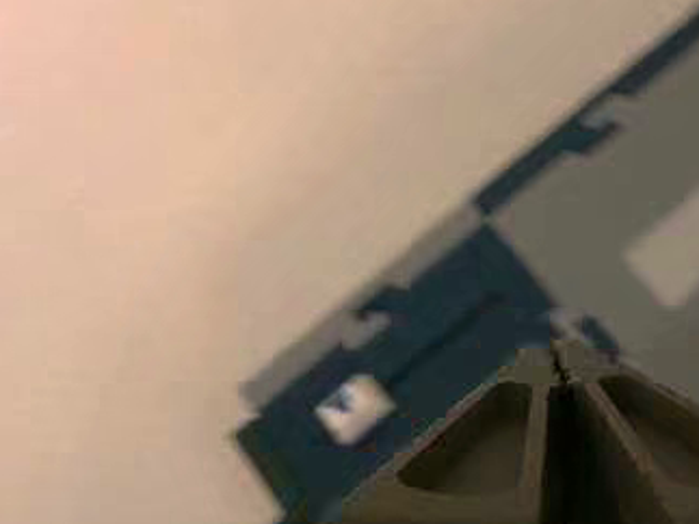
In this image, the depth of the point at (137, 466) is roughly 42 cm.
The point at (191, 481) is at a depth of 42 cm.
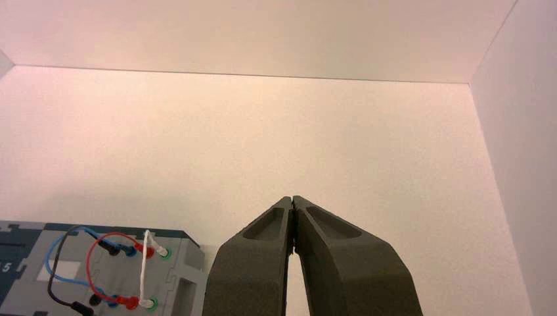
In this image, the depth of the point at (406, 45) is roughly 54 cm.
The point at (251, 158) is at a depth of 52 cm.
